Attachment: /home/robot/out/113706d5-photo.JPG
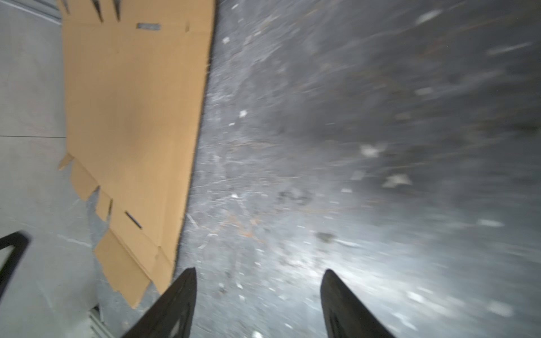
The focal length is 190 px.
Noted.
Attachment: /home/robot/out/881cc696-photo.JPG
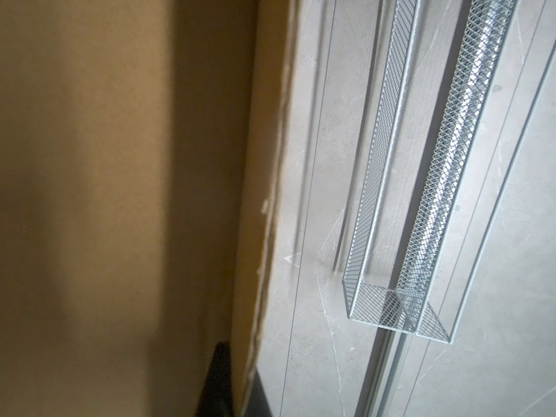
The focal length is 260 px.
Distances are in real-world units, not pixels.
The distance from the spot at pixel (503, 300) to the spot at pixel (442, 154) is 27.5 centimetres.
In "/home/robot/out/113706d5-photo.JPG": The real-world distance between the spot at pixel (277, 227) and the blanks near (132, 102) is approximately 27.8 centimetres.
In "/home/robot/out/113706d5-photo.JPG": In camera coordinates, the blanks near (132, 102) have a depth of 28.7 centimetres.
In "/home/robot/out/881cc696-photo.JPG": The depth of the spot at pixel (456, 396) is 57.0 centimetres.
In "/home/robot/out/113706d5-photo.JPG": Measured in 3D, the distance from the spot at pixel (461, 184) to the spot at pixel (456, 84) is 5.3 centimetres.
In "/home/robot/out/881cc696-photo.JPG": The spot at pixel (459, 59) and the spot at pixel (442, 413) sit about 61.4 centimetres from each other.
